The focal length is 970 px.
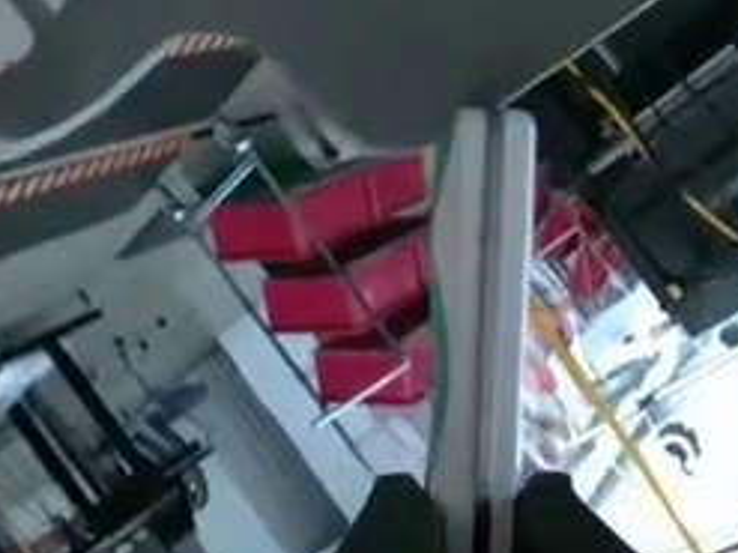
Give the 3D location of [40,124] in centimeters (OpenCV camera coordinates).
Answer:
(-4.4, -2.0, 12.9)

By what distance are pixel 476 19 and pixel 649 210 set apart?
2.37m

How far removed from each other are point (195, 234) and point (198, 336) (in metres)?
1.29

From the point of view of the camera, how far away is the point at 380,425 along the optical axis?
11.770 feet

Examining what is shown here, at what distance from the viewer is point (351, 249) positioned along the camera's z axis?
137.46 inches

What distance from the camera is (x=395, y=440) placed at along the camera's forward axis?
11.749ft

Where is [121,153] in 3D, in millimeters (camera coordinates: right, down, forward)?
(-764, -371, 2992)

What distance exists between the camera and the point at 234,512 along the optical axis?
4.63 m

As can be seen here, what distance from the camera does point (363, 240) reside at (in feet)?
11.65

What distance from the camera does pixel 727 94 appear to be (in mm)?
2302

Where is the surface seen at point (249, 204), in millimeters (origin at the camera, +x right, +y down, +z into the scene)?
(-425, -248, 3447)

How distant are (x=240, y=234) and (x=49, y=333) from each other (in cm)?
106.7

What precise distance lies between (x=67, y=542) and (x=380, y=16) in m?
4.07

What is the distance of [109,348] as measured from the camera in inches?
173.65

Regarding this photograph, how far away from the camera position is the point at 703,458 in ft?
11.27

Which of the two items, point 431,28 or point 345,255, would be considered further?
point 345,255

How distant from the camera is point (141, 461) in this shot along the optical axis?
3890mm

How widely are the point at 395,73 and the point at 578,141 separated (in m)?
2.45
